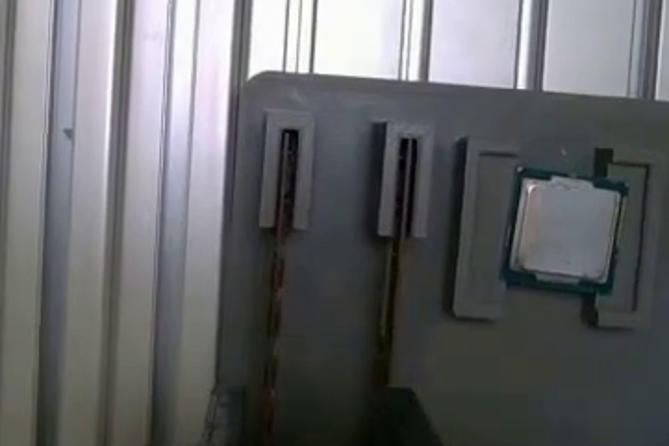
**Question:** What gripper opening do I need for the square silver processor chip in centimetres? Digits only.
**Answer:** 3.2

